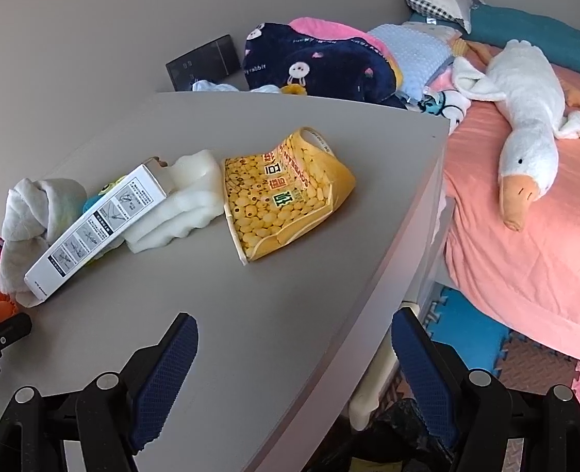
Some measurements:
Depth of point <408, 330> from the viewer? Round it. 10 centimetres
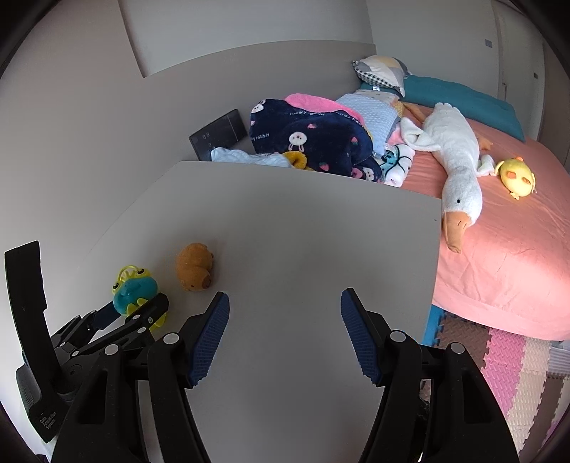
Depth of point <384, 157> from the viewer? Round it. 61 centimetres
